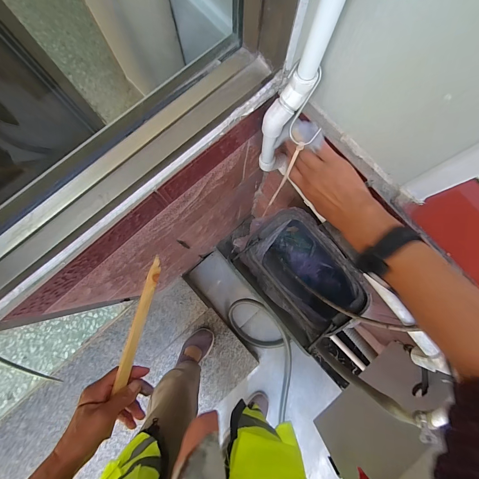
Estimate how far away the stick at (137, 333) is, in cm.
39.8
